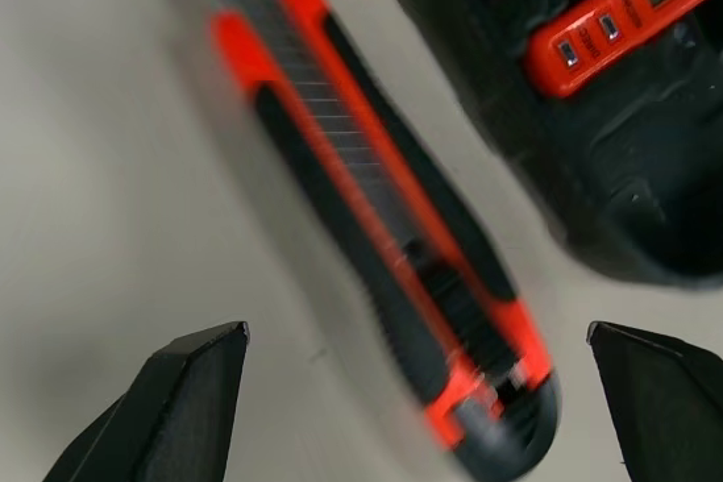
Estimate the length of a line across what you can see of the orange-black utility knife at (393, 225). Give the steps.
Actual size ≈ 2.7 cm
Endpoints: (344, 254), (455, 191)
Size in the image = √((455 - 344)² + (254 - 191)²) = 128 px
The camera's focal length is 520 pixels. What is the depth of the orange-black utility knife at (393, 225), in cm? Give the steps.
Depth = focal length · actual size / size in the image = 520 · 2.7 / 128 = 11.0 cm
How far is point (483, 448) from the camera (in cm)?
10.9
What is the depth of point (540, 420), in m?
0.110
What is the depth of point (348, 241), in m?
0.102
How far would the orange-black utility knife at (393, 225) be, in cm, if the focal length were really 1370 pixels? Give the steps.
Depth = focal length · actual size / size in the image = 1370 · 2.7 / 128 = 28.9 cm
